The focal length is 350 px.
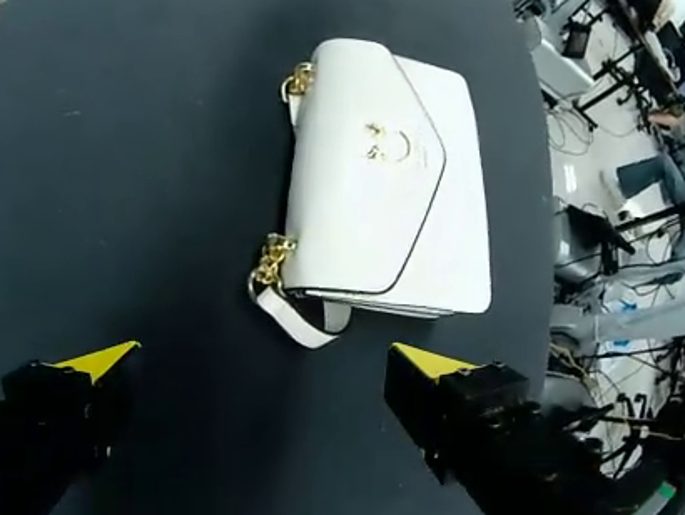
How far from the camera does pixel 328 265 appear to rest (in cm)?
19.7

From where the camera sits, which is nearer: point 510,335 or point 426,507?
point 426,507

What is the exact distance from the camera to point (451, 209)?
0.229 meters

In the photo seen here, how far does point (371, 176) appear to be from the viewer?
214 millimetres

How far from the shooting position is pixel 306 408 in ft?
0.784

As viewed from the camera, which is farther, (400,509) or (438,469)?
(400,509)

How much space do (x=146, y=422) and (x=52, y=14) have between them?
0.400 metres

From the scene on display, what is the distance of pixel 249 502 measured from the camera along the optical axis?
0.704ft

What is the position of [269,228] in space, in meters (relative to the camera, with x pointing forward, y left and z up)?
(0.248, 0.052, 0.021)

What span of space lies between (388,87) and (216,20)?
0.585 feet

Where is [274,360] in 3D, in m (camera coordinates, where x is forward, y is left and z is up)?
(0.236, 0.045, -0.072)

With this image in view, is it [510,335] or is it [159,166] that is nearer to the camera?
[159,166]

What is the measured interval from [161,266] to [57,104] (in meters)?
0.173

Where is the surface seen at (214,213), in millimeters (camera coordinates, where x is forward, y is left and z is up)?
(236, 90, 31)

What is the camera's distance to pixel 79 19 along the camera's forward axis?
0.214m

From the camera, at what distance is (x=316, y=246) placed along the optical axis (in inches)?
7.85

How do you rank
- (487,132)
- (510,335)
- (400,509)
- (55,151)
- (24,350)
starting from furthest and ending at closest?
1. (487,132)
2. (510,335)
3. (400,509)
4. (55,151)
5. (24,350)

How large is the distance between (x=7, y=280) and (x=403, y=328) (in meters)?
0.310

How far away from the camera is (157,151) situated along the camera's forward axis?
0.228 metres

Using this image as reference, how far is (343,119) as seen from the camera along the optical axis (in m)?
0.220

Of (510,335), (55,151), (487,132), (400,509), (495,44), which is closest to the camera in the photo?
(55,151)

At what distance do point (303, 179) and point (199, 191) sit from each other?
79 mm

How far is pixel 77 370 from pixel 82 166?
211 mm
